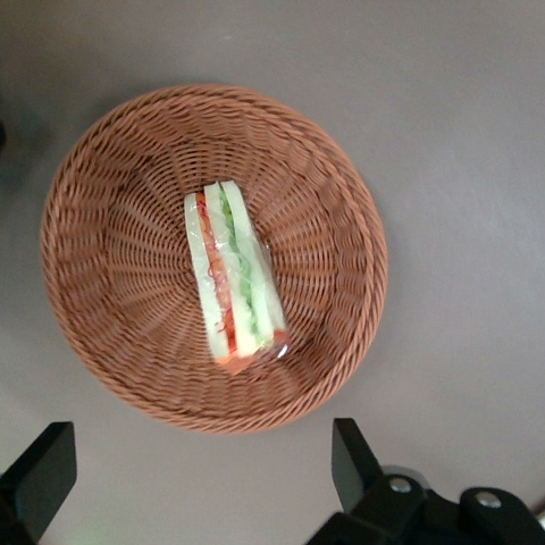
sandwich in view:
YES
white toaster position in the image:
no white toaster visible
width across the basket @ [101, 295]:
28.9 cm
